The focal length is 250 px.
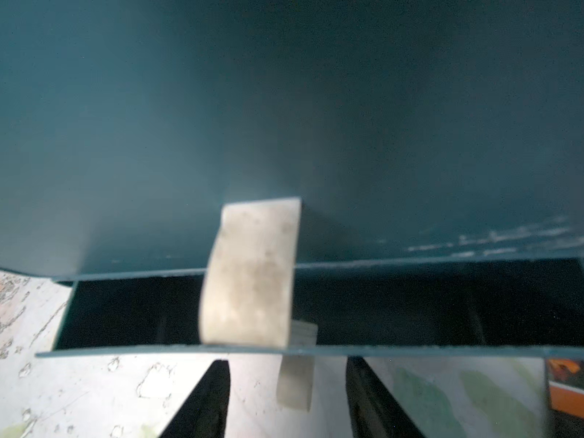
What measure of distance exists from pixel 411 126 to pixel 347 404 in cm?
13.3

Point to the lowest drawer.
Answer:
(419, 350)

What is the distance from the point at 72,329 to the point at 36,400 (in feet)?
0.358

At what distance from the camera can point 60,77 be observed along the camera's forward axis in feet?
0.107

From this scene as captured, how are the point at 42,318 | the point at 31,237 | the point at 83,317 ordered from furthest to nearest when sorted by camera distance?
the point at 42,318 → the point at 83,317 → the point at 31,237

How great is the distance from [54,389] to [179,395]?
0.085 meters

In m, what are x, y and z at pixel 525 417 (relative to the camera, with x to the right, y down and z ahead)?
(0.106, 0.085, 0.115)

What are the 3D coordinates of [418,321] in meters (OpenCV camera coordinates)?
(0.067, 0.051, 0.134)

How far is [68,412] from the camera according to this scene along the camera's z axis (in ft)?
0.446

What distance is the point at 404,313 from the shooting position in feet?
0.448

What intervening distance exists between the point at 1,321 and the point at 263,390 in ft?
0.652

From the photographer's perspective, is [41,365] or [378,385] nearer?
[378,385]

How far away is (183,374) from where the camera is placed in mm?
137

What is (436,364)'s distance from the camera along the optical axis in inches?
5.00

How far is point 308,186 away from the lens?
4.7 centimetres

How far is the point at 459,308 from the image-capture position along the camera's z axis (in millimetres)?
134

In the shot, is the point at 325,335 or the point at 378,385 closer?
the point at 378,385

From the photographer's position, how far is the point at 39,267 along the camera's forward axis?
0.254 ft
